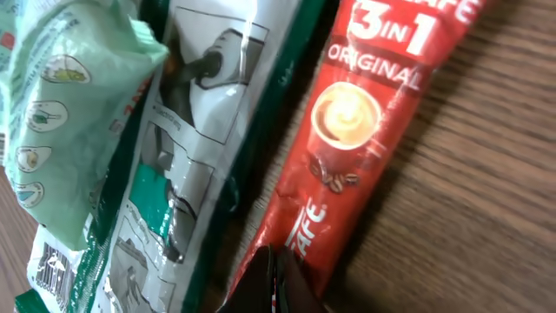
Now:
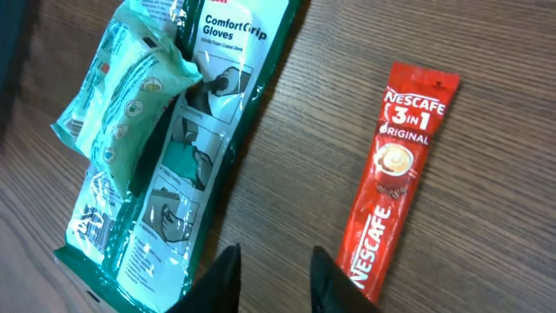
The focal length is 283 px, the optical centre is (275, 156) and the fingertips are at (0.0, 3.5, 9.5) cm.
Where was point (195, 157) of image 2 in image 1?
[169, 200]
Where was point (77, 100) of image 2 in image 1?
out of view
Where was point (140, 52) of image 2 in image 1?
[44, 5]
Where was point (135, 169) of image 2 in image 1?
[100, 200]
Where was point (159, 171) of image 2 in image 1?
[126, 211]
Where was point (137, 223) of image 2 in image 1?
[100, 285]
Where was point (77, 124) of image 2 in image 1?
[0, 138]
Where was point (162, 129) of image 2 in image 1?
[129, 142]
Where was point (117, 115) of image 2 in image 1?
[19, 129]
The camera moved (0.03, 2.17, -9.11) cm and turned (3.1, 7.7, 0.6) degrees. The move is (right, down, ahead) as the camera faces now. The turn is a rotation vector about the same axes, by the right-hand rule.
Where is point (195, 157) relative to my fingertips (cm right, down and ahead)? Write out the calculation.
Same point in image 1: (169, 200)
Lens distortion: small
With the camera's turn undone = (169, 200) rotated by (-3.1, -7.7, -0.6) degrees = (122, 221)
Shift in x = 122 - 195 = -73 px
Pixels from centre = 122 - 275 = -153 px
Depth = (focal length * move right - pixels from centre * move ahead) / shift = (283 * 0.03 - (-153) * (-9.11)) / (-73) = (8.49 - 1393.83) / (-73) = -1385.34 / (-73) = 19.0 cm
Right of the camera = (x - centre x) * depth / focal length = (195 - 275) * 19.0 / 283 = -5.4 cm
Down from the camera = (y - centre y) * depth / focal length = (157 - 156) * 19.0 / 283 = 0.1 cm
Offset = (right, down, depth) - fingertips = (-5.4, 0.1, 19.0) - (0.0, 3.5, 9.5) = (-5.4, -3.4, 9.5) cm
If I closed now, would that point be between the fingertips? no
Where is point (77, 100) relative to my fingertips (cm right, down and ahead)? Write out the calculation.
Same point in image 1: out of view, so can't triangulate
Depth by eye ≈ 19.2 cm
Right of the camera ≈ -13.6 cm
Down from the camera ≈ -3.8 cm
Offset = (right, down, depth) - fingertips = (-13.6, -3.8, 19.2) - (0.0, 3.5, 9.5) = (-13.6, -7.3, 9.7) cm
If I closed now, would that point be between the fingertips? no
